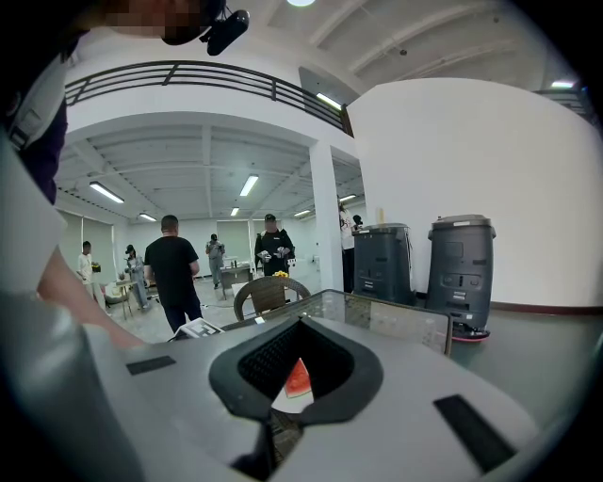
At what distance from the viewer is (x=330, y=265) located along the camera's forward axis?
1.70 meters

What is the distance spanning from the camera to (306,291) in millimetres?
1016

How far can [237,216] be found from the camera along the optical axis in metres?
4.73

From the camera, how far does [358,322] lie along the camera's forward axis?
17.65 inches

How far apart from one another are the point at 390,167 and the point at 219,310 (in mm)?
3451

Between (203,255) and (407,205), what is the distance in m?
5.89

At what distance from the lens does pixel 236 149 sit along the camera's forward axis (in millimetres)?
1858

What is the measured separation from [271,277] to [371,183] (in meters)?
2.04

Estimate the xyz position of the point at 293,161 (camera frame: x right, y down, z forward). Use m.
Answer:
(-0.154, -1.616, 2.487)

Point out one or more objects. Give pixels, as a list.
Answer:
- watermelon [298,377]

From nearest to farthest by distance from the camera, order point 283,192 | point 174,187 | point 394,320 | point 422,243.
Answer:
point 394,320 < point 422,243 < point 174,187 < point 283,192

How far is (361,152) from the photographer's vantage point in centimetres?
204.7

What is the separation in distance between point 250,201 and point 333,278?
375.5 cm

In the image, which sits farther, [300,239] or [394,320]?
[300,239]

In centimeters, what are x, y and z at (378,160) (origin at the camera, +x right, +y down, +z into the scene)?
(118.0, -131.0, 183.7)

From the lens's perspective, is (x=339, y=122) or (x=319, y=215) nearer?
(x=319, y=215)

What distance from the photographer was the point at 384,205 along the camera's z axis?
1872 millimetres

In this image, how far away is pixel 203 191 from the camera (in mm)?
2985
